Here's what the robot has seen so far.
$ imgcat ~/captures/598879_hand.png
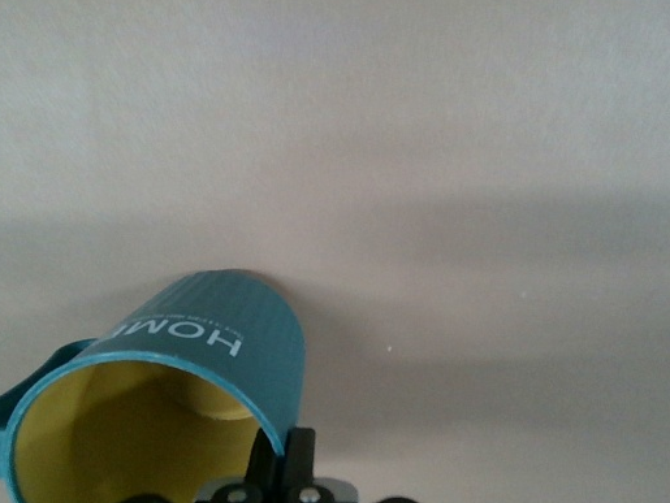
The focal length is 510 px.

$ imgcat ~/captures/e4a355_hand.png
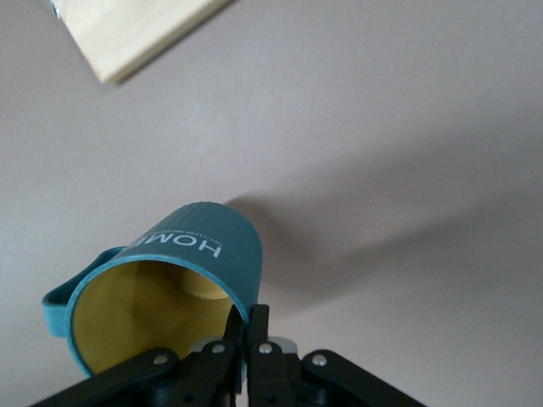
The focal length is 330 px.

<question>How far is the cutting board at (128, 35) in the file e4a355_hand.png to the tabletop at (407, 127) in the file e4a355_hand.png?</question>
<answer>8.6 inches</answer>
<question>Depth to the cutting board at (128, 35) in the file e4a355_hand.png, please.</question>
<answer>9.7 inches</answer>
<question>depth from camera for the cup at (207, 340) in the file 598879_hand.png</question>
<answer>5.8 inches</answer>
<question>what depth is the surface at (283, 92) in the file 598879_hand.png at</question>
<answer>8.4 inches</answer>
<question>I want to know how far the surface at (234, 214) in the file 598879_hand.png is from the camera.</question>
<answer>8.8 inches</answer>
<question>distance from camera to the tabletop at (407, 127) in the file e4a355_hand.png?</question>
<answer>9.4 inches</answer>
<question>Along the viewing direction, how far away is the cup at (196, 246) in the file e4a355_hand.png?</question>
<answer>5.8 inches</answer>
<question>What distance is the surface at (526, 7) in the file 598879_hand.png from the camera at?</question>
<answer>8.1 inches</answer>
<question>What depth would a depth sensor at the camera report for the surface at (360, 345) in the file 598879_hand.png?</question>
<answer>9.2 inches</answer>
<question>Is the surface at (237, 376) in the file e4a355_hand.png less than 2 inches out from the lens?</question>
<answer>Nope</answer>
